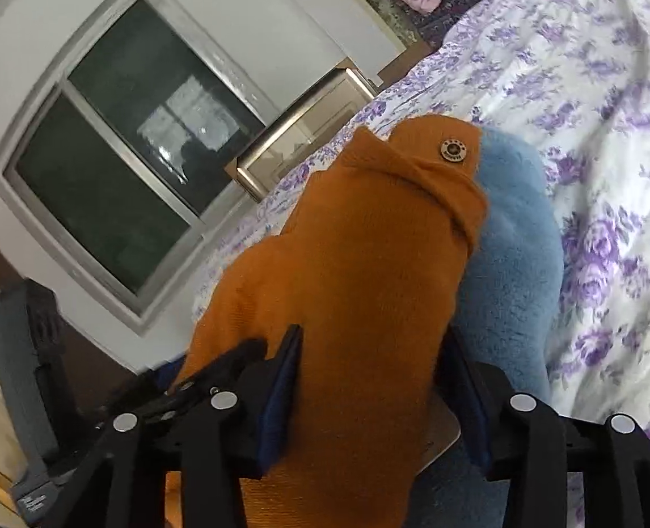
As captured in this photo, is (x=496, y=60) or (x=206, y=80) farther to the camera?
(x=206, y=80)

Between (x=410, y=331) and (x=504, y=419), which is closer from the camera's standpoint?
(x=504, y=419)

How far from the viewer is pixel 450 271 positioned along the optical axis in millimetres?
111

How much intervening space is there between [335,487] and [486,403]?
0.160ft

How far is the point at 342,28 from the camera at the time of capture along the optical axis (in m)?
1.17

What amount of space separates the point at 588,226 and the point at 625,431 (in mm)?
145

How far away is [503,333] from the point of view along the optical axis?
11.7 centimetres

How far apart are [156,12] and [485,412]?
1.71m

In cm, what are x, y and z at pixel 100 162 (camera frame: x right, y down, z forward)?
(-103.9, -43.2, 130.0)

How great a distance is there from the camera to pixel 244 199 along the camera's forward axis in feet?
4.78

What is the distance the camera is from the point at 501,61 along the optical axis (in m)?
0.41

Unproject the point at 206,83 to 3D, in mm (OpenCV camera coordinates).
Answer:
(-534, -753, 1291)

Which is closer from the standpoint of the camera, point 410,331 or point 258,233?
point 410,331

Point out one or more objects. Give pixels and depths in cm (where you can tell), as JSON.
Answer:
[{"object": "card tag", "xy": [439, 433], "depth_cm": 9.8}, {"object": "folded blue fleece garment", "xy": [516, 258], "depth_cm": 13.3}, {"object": "metal snap button", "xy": [453, 152], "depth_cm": 13.0}, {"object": "window", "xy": [144, 146]}, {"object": "orange sweater", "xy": [352, 294], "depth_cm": 10.7}]

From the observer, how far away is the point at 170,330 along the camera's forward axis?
1.57 m

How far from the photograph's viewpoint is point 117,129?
49.84 inches

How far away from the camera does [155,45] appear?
1164mm

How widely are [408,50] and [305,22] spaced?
44.9cm
